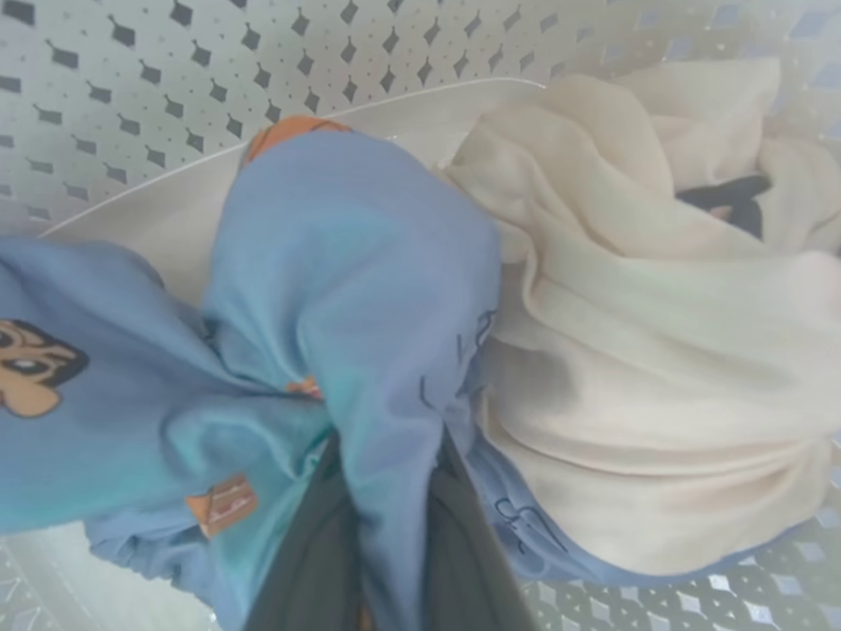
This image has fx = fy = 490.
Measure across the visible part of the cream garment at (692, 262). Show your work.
Real size ≈ 9.6 cm
Edges: (517, 467), (797, 141)
Apparent size = √((797 - 517)² + (467 - 141)²) = 430 px
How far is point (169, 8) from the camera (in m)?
0.092
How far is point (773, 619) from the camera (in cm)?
13.7
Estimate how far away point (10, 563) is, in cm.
15.1
